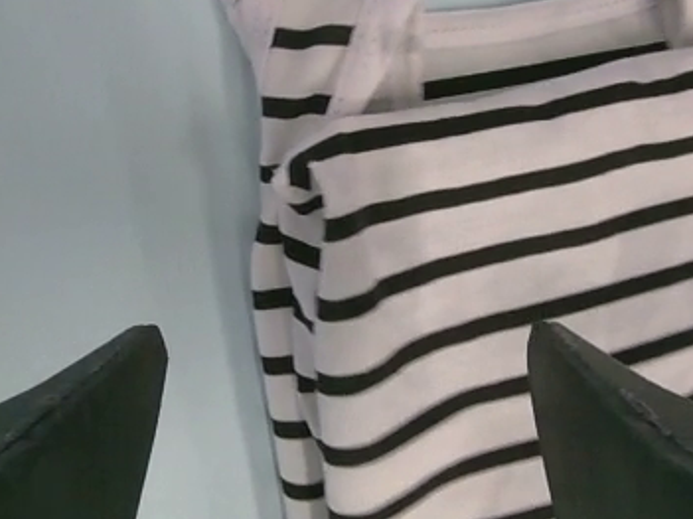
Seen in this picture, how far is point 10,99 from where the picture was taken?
0.18 meters

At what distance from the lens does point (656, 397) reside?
103mm

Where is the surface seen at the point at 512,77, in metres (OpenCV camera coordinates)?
(0.048, -0.053, 0.223)

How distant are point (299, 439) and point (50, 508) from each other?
12.6cm

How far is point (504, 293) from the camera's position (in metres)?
0.21

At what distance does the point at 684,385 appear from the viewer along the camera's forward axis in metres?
0.24

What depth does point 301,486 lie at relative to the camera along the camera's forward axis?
21.6 cm

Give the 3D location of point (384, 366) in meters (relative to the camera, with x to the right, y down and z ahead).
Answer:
(0.009, 0.027, 0.197)

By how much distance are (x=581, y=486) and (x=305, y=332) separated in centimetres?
10.0

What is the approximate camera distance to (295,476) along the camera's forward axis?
21.6 centimetres

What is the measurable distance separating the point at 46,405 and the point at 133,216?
0.10 metres

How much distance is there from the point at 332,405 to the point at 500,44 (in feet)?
0.36

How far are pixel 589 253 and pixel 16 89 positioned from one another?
0.517 ft

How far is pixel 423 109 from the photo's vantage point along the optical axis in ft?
0.66

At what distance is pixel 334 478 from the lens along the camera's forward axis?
0.657 feet

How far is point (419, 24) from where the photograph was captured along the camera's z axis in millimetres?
207

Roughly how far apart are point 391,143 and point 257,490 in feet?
0.34

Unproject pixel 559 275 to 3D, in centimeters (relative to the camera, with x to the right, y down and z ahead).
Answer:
(6.0, 0.4, 21.6)
